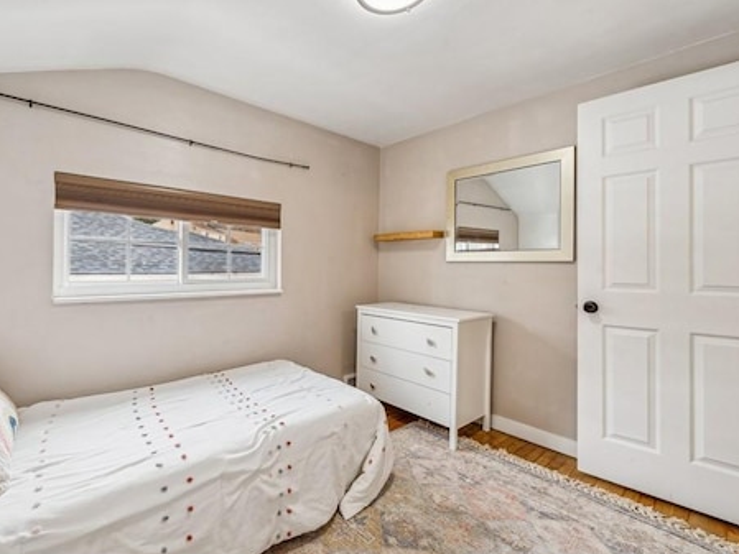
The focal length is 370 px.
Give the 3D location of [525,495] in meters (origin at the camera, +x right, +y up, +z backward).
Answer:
(0.75, -1.08, -1.98)

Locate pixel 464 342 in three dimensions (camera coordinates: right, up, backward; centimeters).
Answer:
(57, -41, -243)

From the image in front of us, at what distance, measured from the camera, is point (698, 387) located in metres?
1.92

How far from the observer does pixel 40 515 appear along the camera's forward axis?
0.98 metres

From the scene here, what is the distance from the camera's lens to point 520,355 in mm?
2599

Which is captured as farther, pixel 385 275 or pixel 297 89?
pixel 385 275

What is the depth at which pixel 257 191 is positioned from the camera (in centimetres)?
247

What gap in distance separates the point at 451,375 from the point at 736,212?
153cm

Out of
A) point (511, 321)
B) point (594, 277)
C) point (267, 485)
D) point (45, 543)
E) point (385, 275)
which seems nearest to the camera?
point (45, 543)

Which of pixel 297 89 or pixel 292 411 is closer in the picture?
pixel 292 411

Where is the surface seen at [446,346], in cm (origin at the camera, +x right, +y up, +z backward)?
(46, -43, -239)

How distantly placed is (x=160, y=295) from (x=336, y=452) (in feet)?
4.31

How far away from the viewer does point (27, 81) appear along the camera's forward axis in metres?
1.56

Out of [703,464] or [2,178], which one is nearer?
[2,178]

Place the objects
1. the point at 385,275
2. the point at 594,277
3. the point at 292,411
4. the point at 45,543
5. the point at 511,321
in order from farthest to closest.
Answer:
the point at 385,275, the point at 511,321, the point at 594,277, the point at 292,411, the point at 45,543

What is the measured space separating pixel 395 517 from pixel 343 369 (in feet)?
4.80

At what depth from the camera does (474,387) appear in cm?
257

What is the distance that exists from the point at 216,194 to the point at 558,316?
2.28m

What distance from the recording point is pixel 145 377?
6.52 feet

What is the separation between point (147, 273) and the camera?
208 centimetres

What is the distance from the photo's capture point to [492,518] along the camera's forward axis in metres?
1.79

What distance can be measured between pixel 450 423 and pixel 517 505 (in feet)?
1.86

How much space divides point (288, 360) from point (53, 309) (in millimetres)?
1435
